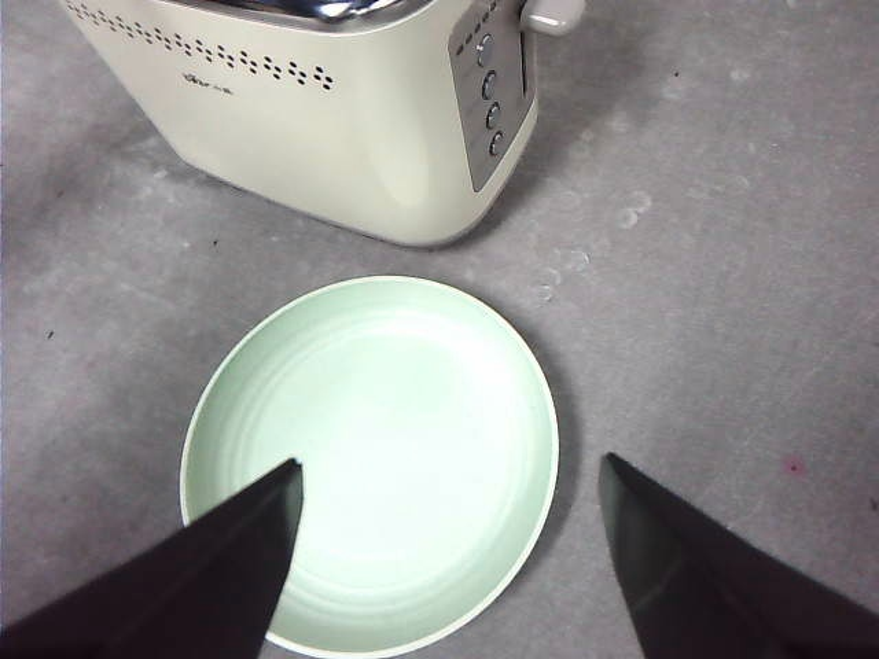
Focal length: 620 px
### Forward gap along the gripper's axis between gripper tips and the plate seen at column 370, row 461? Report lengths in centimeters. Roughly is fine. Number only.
19

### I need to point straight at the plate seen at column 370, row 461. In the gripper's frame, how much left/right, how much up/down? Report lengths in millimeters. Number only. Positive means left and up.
[45, -121]

